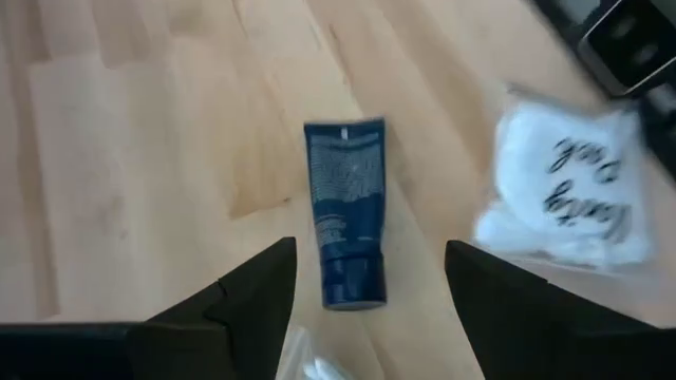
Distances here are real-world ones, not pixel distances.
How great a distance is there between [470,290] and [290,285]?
0.160 feet

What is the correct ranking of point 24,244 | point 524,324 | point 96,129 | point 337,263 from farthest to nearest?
point 96,129 > point 24,244 > point 337,263 > point 524,324

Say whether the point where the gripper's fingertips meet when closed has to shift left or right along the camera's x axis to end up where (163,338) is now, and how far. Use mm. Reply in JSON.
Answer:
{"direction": "left", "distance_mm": 32}

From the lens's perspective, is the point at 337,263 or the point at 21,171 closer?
the point at 337,263

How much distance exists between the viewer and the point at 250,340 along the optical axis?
6.9cm

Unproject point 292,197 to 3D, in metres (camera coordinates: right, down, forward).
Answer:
(-0.026, 0.002, 0.183)

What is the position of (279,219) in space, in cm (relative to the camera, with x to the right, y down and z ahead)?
(-3.2, 1.3, 17.9)

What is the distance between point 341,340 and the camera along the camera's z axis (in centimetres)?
15.9

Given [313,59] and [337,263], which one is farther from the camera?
[313,59]

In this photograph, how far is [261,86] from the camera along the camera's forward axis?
20.7 cm

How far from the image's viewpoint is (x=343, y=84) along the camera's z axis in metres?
0.208

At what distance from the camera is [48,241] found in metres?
0.174

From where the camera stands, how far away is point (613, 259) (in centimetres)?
14.9

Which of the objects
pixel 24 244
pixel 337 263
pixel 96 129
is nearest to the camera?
pixel 337 263

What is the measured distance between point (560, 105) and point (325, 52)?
147 millimetres

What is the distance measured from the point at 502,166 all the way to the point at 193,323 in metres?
0.150

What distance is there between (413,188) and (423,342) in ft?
0.253

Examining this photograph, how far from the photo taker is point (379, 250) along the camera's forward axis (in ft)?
0.506

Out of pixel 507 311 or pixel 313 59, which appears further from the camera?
pixel 313 59

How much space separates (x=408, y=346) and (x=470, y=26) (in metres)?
0.201

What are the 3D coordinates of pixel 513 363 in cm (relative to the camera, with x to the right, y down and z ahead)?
(3.7, 3.6, 7.2)

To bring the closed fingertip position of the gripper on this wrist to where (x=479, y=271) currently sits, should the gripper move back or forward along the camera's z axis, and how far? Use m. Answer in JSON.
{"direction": "back", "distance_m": 0.025}

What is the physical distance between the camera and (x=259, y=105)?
0.666 feet

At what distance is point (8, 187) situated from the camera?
183 millimetres

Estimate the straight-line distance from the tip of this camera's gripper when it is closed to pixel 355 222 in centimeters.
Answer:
4.9

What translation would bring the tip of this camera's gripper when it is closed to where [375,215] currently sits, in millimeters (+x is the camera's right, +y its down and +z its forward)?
(6, -9, 52)

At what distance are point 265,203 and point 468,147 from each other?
11.8 cm
